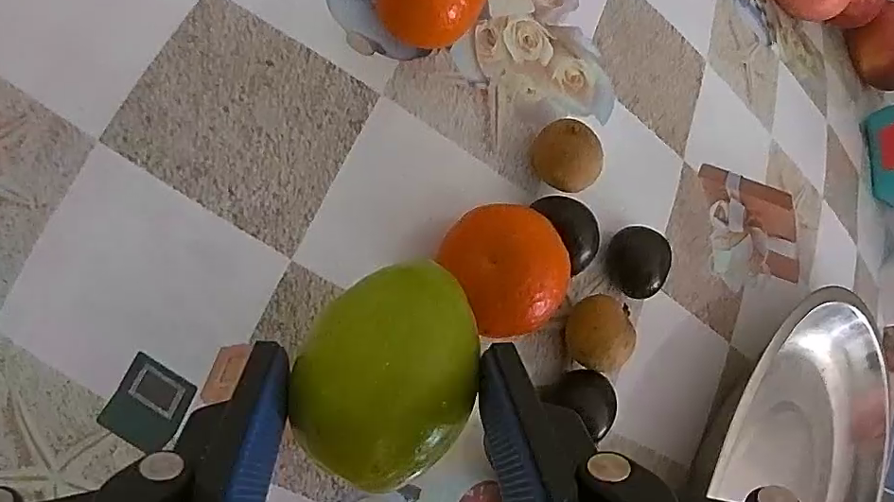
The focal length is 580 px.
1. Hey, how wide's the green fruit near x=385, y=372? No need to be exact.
Best guess: 2 inches.
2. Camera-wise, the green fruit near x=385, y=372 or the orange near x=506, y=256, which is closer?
The green fruit is in front.
